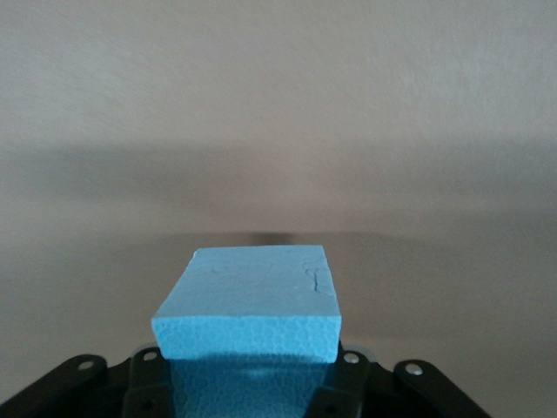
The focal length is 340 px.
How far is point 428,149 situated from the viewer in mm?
177

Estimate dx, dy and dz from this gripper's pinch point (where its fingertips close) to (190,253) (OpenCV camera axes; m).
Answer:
(-0.043, -0.038, 0.032)

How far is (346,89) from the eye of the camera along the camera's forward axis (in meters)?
0.170

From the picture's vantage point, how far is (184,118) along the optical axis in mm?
176

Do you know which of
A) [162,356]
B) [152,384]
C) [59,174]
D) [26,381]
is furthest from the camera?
[26,381]

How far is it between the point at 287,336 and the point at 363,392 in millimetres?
28

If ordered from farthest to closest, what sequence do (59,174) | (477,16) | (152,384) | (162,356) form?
(59,174) → (477,16) → (162,356) → (152,384)

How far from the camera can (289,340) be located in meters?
0.113

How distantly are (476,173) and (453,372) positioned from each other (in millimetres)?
127

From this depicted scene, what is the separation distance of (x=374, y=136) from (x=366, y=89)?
0.079ft

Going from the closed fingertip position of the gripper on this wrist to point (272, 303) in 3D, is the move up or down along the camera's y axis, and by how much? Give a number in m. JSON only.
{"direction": "up", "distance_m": 0.031}

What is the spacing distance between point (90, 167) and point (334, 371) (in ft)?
0.533

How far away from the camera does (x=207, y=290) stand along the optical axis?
0.410 ft

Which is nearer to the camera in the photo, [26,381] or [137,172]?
[137,172]

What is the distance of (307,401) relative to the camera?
0.122m

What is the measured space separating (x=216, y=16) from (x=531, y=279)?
0.225 m

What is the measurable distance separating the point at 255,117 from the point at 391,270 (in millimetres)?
115

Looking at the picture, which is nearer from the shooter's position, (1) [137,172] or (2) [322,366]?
(2) [322,366]

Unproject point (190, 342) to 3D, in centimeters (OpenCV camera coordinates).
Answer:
(-3.1, 4.4, 11.3)

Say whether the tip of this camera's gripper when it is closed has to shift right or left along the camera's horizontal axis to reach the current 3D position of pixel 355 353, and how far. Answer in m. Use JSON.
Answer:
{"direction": "right", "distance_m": 0.037}

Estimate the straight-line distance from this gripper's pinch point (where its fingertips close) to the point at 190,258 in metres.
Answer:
0.065

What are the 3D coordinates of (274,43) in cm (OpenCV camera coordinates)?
(-0.3, -8.3, 16.5)

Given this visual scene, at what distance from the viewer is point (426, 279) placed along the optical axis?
0.647 ft

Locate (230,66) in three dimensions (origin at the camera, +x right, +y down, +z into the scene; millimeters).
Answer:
(-26, -74, 169)

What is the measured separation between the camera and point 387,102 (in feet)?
0.563

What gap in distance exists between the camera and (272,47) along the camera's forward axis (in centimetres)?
16.6

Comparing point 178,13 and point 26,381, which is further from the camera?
point 26,381
